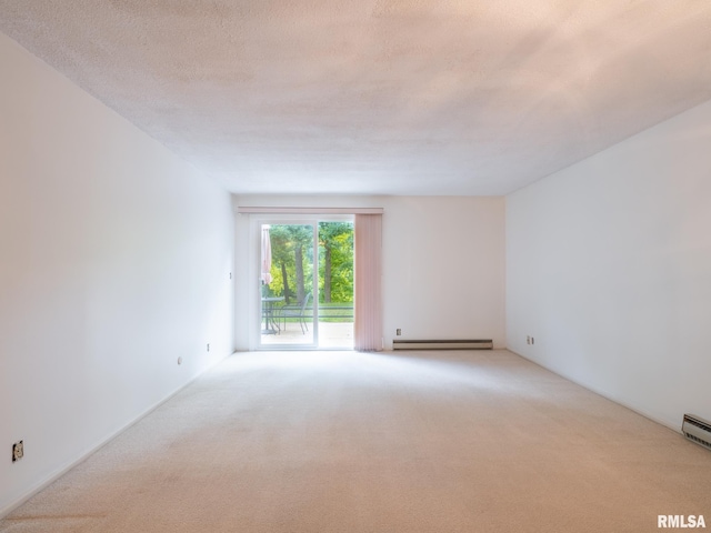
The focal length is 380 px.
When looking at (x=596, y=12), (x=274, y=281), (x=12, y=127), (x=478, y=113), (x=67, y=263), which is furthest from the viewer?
(x=274, y=281)

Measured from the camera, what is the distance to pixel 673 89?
2391mm

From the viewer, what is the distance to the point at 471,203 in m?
6.00

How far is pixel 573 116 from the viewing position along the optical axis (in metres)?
2.81

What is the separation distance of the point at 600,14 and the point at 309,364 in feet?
14.6

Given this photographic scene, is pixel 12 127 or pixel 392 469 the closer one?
pixel 12 127

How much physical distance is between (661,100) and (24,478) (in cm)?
445

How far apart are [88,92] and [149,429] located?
8.04ft

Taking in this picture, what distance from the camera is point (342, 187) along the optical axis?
5266mm

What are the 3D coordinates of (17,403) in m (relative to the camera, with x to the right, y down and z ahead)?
(-1.74, 0.70, 1.95)

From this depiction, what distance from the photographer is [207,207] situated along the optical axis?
470 centimetres

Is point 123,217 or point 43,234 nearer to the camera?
point 43,234

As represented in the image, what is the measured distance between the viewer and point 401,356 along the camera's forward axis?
18.0ft

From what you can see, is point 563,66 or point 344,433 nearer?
point 563,66

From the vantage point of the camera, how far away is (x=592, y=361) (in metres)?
3.89

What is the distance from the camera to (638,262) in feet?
10.7

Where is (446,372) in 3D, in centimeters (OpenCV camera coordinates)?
(110, 129, 464)

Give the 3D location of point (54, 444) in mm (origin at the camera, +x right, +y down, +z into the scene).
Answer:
(-1751, 1039, 2217)

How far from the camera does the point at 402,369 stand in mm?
4809

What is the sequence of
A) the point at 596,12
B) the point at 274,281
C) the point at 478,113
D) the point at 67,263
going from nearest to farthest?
1. the point at 596,12
2. the point at 67,263
3. the point at 478,113
4. the point at 274,281

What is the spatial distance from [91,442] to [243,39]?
2678mm

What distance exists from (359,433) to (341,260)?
11.1 ft

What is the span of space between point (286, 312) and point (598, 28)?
504 centimetres
